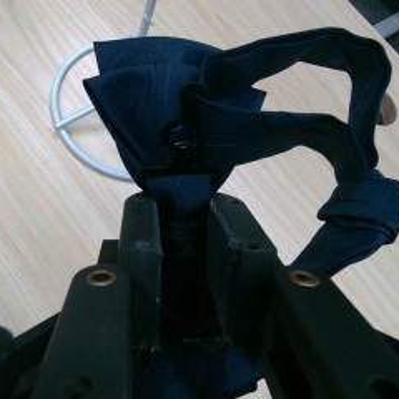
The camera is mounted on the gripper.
Where along the depth axis is the surface at (x=180, y=155), counting from the camera in centimeters? 10.2 cm
Based on this photo, what's the distance between the surface at (x=80, y=39) and the surface at (x=107, y=182) in centimeters? 13.5 cm
In this picture, how far from the camera is the surface at (x=233, y=34) in centimeters? 36.5 cm
